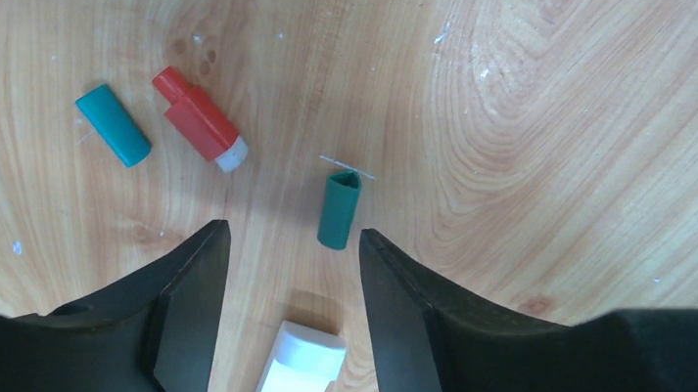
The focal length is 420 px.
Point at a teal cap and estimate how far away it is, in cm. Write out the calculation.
Location: (101, 107)
Endpoints: (89, 92), (140, 160)
Size in the image = sqrt((140 - 89)^2 + (160 - 92)^2) = 85 px
Physical size ≈ 3.0 cm
Distance = focal length * physical size / size in the image = 420 * 3.0 / 85 = 14.8 cm
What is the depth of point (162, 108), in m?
0.157
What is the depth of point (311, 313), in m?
0.204
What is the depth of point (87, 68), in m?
0.153
